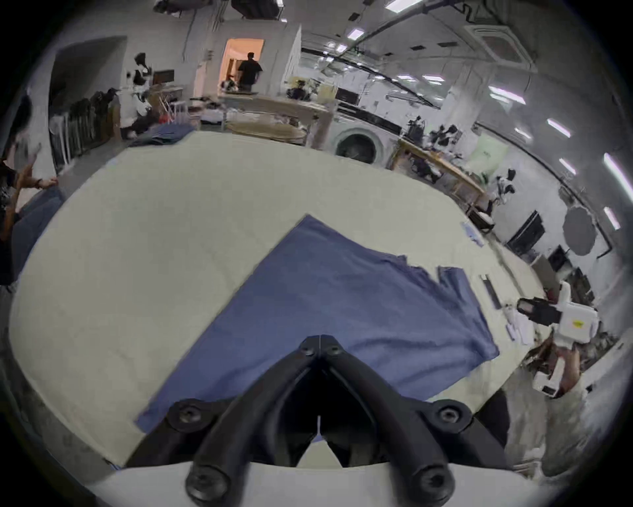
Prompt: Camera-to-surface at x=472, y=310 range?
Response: 41.8 centimeters

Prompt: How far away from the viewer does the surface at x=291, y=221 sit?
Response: 43.1 centimeters

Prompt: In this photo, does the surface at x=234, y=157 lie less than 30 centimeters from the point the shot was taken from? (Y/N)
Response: N

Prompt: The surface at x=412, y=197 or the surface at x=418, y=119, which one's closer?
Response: The surface at x=412, y=197

